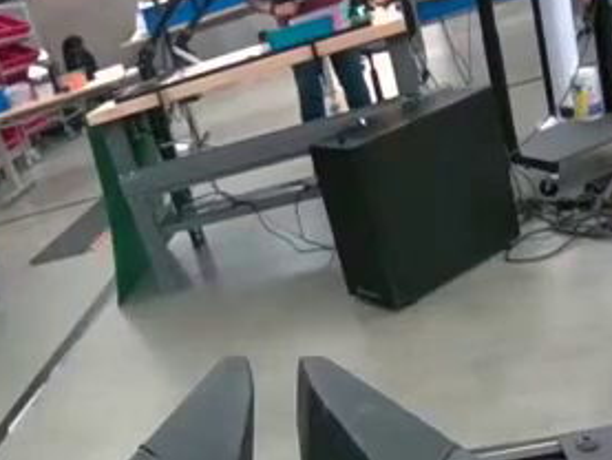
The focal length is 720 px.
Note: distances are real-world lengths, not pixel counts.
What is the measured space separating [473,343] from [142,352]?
3.800 feet

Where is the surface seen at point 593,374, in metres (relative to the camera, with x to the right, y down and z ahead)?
(0.691, 0.354, 1.818)

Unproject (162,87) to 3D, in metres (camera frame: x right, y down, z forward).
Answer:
(-0.554, -0.544, 2.737)

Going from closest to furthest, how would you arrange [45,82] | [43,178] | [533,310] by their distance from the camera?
[533,310] < [45,82] < [43,178]

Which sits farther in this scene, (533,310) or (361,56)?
(361,56)

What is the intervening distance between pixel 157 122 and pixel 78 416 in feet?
5.036

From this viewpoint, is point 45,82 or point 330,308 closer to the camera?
point 330,308

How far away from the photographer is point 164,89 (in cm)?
270.4

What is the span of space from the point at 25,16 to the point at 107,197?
2.848m

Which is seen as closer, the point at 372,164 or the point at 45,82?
the point at 372,164

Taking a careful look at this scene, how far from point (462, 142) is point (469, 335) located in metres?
0.639

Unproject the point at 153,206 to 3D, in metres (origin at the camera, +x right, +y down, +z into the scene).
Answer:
(-0.651, -0.099, 3.013)

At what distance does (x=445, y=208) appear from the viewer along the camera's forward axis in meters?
2.396

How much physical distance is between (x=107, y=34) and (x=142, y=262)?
2.858 metres

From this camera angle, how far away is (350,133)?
7.559 ft

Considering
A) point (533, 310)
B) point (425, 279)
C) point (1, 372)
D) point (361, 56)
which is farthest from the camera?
point (361, 56)

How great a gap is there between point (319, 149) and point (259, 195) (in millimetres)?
819

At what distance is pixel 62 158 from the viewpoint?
6.277 meters

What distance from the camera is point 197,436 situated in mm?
76

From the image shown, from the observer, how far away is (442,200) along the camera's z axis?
238.5 centimetres

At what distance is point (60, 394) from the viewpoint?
93.27 inches

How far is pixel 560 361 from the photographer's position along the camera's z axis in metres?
1.898

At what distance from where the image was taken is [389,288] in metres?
2.322
